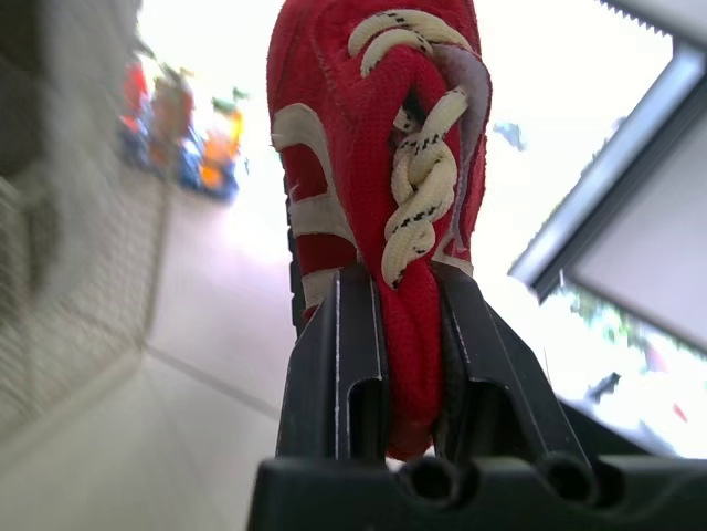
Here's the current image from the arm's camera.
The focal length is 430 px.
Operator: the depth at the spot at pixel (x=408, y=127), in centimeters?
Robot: 7.7 cm
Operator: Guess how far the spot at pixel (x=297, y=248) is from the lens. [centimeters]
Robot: 11.1 cm
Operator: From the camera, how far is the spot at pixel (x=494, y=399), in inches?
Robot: 2.4 in
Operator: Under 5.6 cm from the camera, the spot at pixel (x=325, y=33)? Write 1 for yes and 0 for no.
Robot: 0
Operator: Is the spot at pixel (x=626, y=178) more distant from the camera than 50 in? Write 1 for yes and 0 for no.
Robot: 0
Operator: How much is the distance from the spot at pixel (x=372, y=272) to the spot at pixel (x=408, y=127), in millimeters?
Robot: 26 mm
